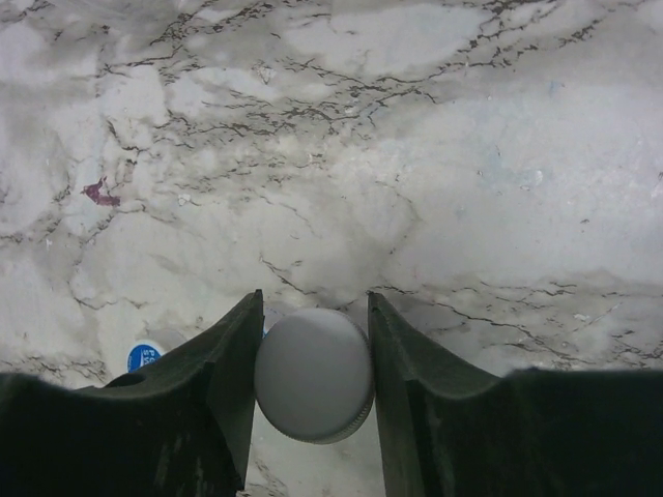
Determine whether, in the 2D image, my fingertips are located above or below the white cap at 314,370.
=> above
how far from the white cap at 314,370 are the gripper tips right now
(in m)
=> 0.035 meters
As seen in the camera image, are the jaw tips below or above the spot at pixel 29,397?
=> above
